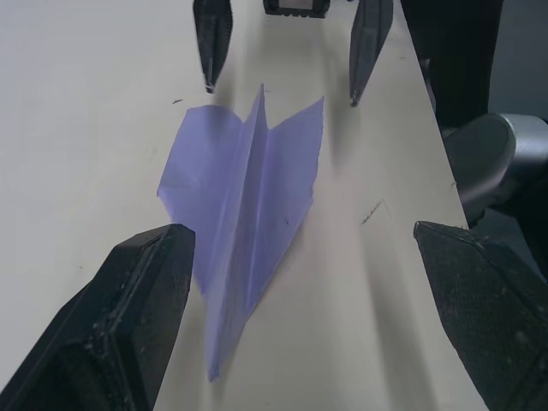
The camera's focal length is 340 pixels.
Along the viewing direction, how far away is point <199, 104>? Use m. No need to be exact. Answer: 0.21 m
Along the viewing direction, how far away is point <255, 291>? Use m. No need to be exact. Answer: 0.15 m
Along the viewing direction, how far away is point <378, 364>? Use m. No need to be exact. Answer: 0.13 m
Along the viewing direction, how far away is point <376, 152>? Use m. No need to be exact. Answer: 0.19 m
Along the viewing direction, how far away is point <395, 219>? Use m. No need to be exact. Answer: 0.16 m
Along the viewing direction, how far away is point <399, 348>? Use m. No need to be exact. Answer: 0.13 m
